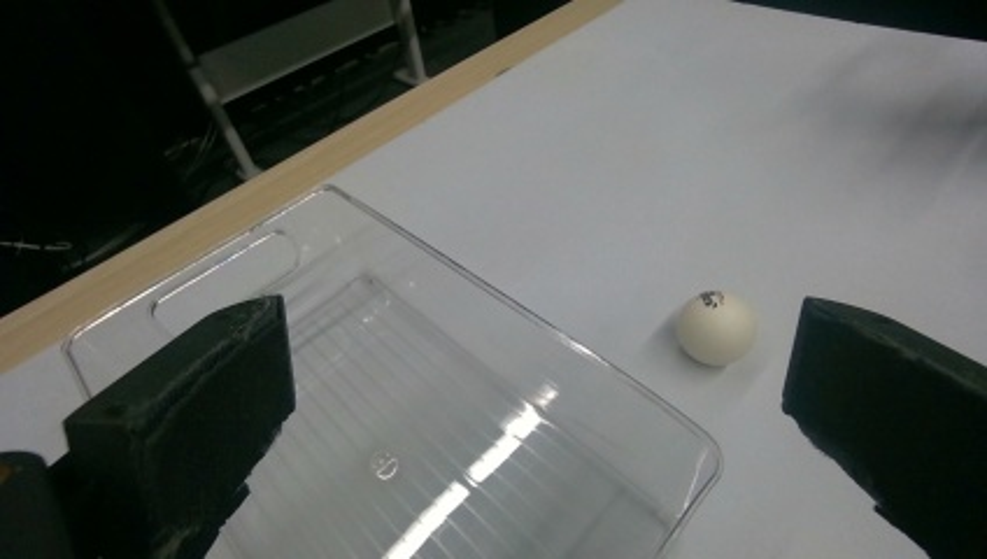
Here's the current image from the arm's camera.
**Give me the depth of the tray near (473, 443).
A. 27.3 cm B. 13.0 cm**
A

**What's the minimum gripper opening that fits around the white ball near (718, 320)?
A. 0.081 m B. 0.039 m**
B

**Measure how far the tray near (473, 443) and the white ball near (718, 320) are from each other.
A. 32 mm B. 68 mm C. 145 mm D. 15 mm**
C

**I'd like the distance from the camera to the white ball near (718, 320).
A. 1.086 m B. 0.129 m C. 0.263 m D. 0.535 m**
C

